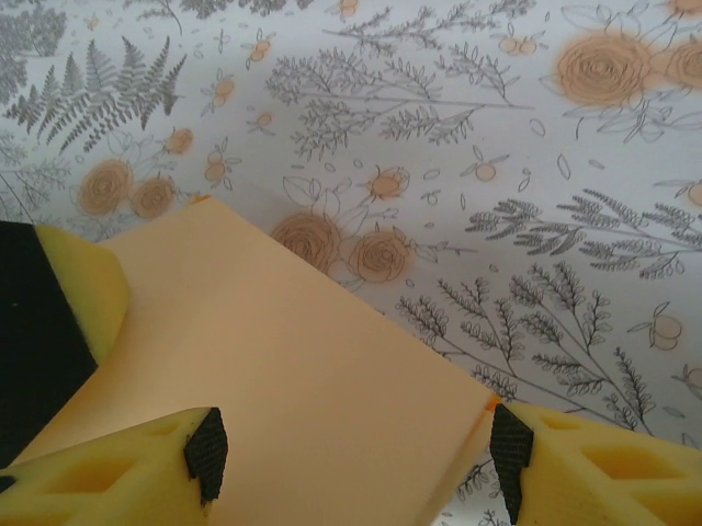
The z-distance from the camera to the surface at column 388, row 164 is 22.2 cm.
Between the surface at column 375, row 58 and the surface at column 531, row 365, the object deeper in the scene is the surface at column 375, row 58.
From the viewpoint of this photo, the surface at column 355, row 115 is 23.8 cm away.
The additional distance from the camera to the surface at column 35, row 45, beyond the surface at column 584, row 503, is 28.4 cm.
The depth of the surface at column 29, row 100 is 32.3 cm.
Going straight from the surface at column 531, row 365 to the surface at column 29, row 100 covers 39.0 cm.
